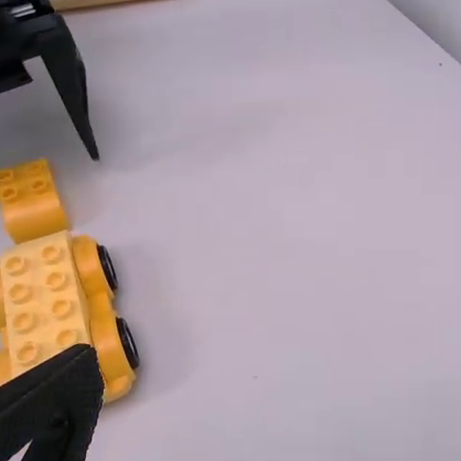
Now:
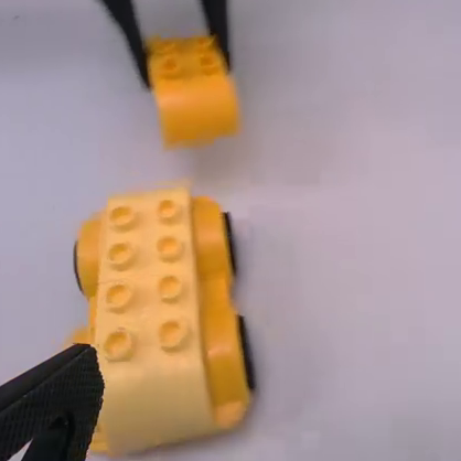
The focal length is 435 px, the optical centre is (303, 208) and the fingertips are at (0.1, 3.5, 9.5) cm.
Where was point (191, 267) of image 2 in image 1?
[76, 291]
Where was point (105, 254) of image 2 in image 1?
[7, 293]
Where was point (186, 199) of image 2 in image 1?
[65, 242]
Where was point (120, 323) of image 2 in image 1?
[28, 339]
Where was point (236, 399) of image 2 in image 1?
[123, 376]
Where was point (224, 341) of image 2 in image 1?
[108, 336]
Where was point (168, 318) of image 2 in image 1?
[63, 329]
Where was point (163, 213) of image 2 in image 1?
[47, 256]
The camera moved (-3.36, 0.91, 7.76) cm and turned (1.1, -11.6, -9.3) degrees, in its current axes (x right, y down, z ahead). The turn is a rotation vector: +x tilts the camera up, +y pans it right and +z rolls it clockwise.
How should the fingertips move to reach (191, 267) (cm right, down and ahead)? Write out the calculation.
In image 1: (76, 291)
Lens distortion: small, but the parallax is too slight for a reliable depth
Estimated depth ≈ 15.0 cm
Right of the camera = (x − centre x) × depth / focal length = (191 − 303) × 15.0 / 435 = -3.9 cm
Down from the camera = (y − centre y) × depth / focal length = (267 − 208) × 15.0 / 435 = 2.0 cm
From the fingertips = (right, down, depth) − fingertips = (-3.9, 2.0, 15.0) − (0.1, 3.5, 9.5) = (-4.0, -1.5, 5.5) cm
Would closing now pinch that exact spot? no
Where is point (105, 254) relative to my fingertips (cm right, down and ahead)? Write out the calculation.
In image 1: (7, 293)
Lens distortion: small
Without the rotation = (7, 293) rotated by (-1.1, 11.6, 9.3) degrees = (112, 255)
Parallax in x = 112 − 105 = 7 px, too small to triangulate
Estimated depth ≈ 14.9 cm
Right of the camera = (x − centre x) × depth / focal length = (105 − 303) × 14.9 / 435 = -6.8 cm
Down from the camera = (y − centre y) × depth / focal length = (254 − 208) × 14.9 / 435 = 1.6 cm
From the fingertips = (right, down, depth) − fingertips = (-6.8, 1.6, 14.9) − (0.1, 3.5, 9.5) = (-6.9, -1.9, 5.4) cm
Would closing now pinch that exact spot? no
